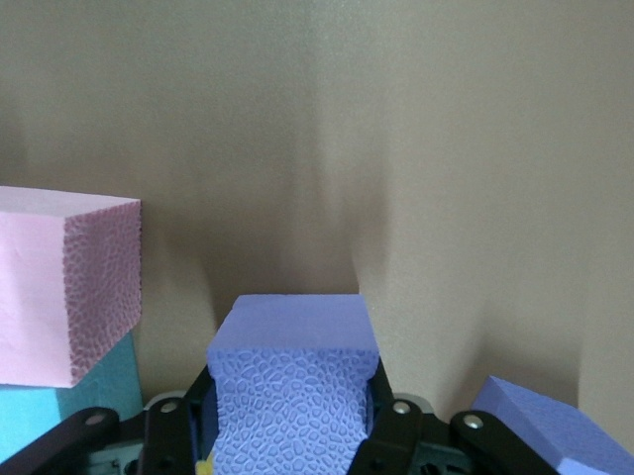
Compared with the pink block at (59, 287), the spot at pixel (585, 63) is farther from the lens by 0.053 meters.
